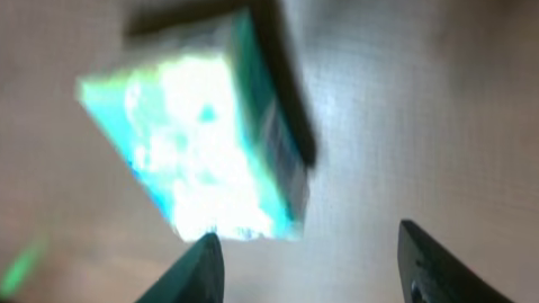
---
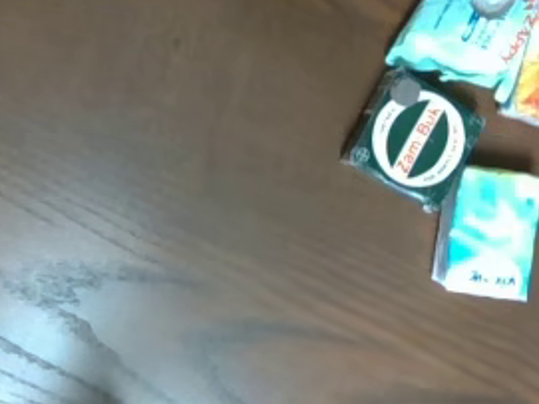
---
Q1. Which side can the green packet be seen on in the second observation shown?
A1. right

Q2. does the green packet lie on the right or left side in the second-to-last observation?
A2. left

